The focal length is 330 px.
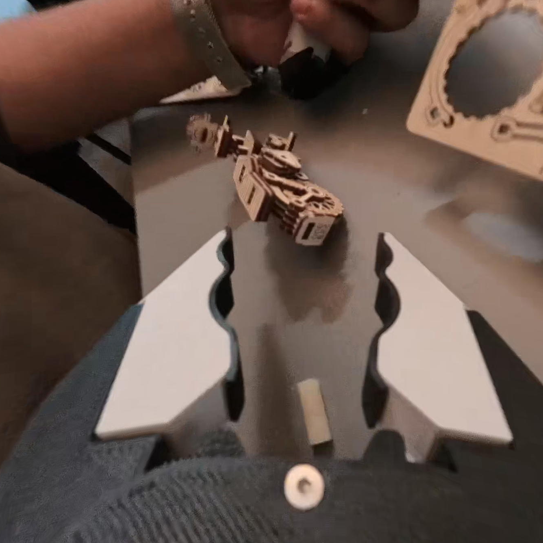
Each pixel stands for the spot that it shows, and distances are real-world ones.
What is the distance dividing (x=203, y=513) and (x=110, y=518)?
0.042 ft

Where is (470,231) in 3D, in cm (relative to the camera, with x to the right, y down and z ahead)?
(9.0, -1.8, 13.5)

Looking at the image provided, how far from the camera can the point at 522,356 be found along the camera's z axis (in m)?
0.114

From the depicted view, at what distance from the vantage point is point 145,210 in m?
0.263

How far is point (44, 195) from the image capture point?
26.2 centimetres

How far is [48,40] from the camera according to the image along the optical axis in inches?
9.24

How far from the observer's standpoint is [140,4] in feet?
0.665

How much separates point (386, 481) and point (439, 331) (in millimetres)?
42

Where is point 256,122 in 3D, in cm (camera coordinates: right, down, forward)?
(-0.8, -10.7, 22.9)

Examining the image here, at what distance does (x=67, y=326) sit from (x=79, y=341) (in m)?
0.012

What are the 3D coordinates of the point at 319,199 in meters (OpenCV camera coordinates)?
(0.025, -0.036, 0.156)

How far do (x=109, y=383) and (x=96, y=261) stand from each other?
206 mm

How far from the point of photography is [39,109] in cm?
26.2

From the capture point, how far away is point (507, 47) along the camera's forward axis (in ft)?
0.487

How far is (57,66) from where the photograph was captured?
0.786ft

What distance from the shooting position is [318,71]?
0.173 meters

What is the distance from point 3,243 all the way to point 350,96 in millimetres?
234
